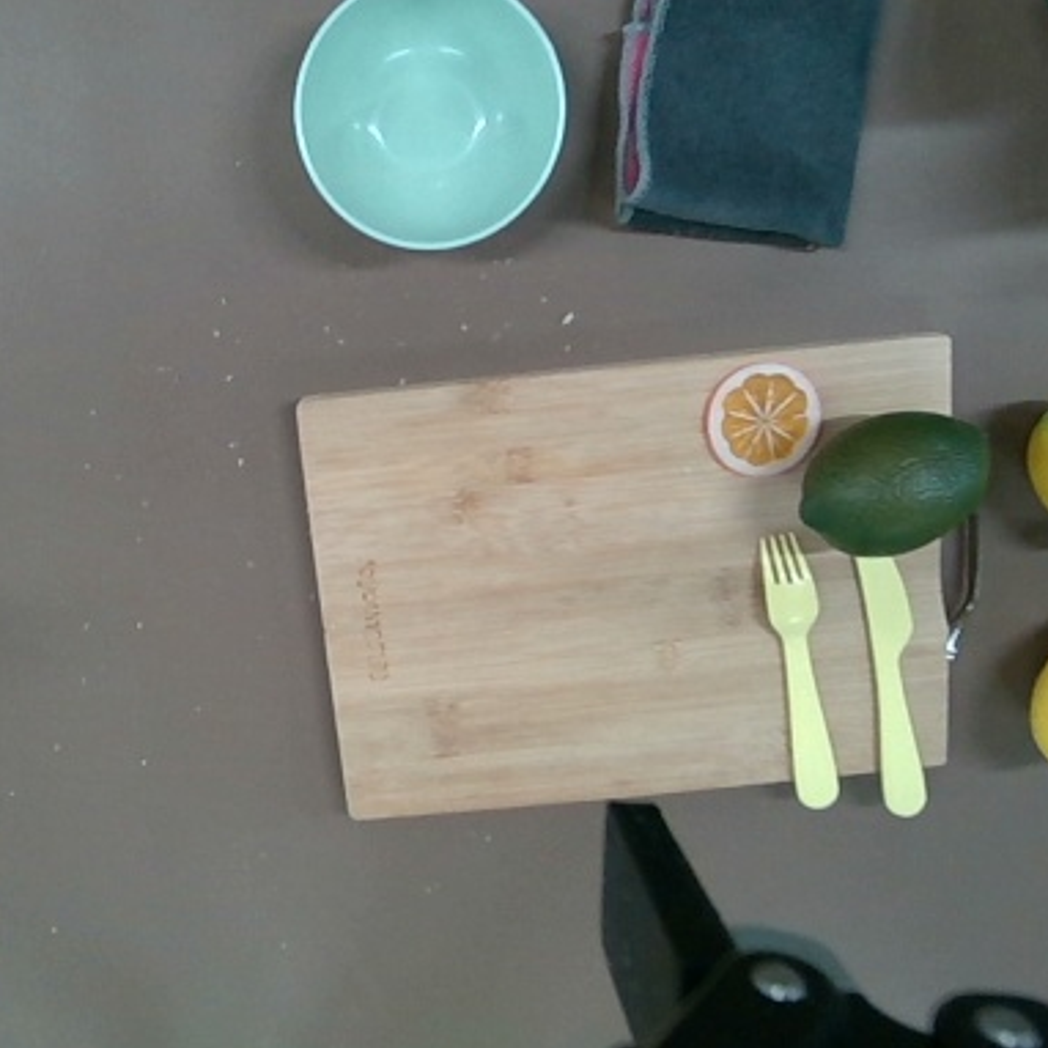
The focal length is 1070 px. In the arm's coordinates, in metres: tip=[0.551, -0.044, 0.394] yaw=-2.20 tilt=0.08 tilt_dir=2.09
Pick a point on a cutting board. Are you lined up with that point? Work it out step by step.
Cutting board: at (544, 615)
Spot straight below the gripper: (368, 415)
Gap right in the image ~ 0.092 m
Gap up in the image ~ -0.108 m
Image right, in the arm's axes = (cos(yaw), sin(yaw)) = (cos(-2.20), sin(-2.20)) = (-0.589, -0.808)
Image up, in the arm's axes = (-sin(yaw), cos(yaw)) = (0.808, -0.589)
Move = gap right * image right + gap up * image up = 0.092 * (-0.589, -0.808) + (-0.108) * (0.808, -0.589) = (-0.141, -0.011) m
Target = tip + move = (0.551, -0.044) + (-0.141, -0.011) = (0.410, -0.055) m
Distance to move = sqrt((-0.141)**2 + (-0.011)**2) = 0.141 m
Lined up (within 0.02 m)? 0.141 >= 0.02, so no
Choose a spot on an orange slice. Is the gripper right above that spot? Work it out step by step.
Orange slice: at (764, 415)
Spot straight below the gripper: (368, 415)
Gap right in the image ~ 0.197 m
Gap up in the image ~ 0.000 m
Image right, in the arm's axes = (cos(yaw), sin(yaw)) = (cos(-2.20), sin(-2.20)) = (-0.589, -0.808)
Image up, in the arm's axes = (-sin(yaw), cos(yaw)) = (0.808, -0.589)
Move = gap right * image right + gap up * image up = 0.197 * (-0.589, -0.808) + 0.000 * (0.808, -0.589) = (-0.116, -0.159) m
Target = tip + move = (0.551, -0.044) + (-0.116, -0.159) = (0.435, -0.203) m
Distance to move = sqrt((-0.116)**2 + (-0.159)**2) = 0.197 m
Lined up (within 0.02 m)? 0.197 >= 0.02, so no
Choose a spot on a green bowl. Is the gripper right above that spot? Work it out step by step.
Green bowl: at (429, 105)
Spot straight below the gripper: (368, 415)
Gap right in the image ~ 0.031 m
Gap up in the image ~ 0.150 m
Image right, in the arm's axes = (cos(yaw), sin(yaw)) = (cos(-2.20), sin(-2.20)) = (-0.589, -0.808)
Image up, in the arm's axes = (-sin(yaw), cos(yaw)) = (0.808, -0.589)
Move = gap right * image right + gap up * image up = 0.031 * (-0.589, -0.808) + 0.150 * (0.808, -0.589) = (0.103, -0.113) m
Target = tip + move = (0.551, -0.044) + (0.103, -0.113) = (0.654, -0.157) m
Distance to move = sqrt(0.103**2 + (-0.113)**2) = 0.153 m
Lined up (within 0.02 m)? 0.153 >= 0.02, so no
